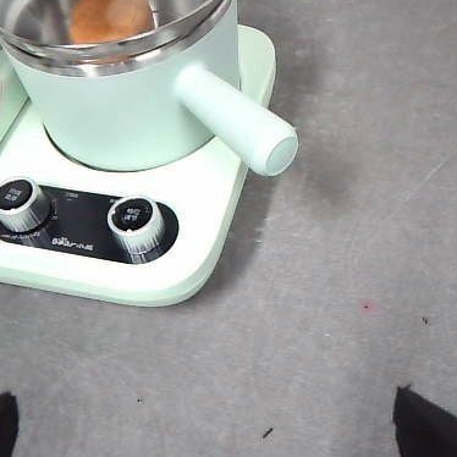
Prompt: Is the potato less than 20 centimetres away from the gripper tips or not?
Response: no

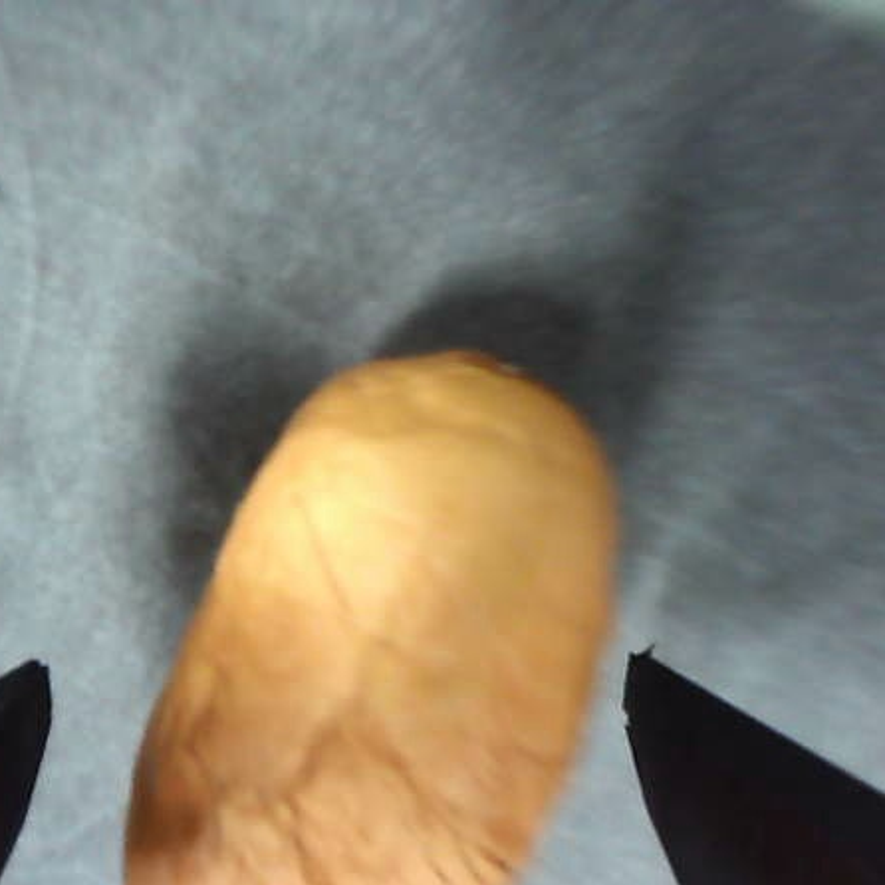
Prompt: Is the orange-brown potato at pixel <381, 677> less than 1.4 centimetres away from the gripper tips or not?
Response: no

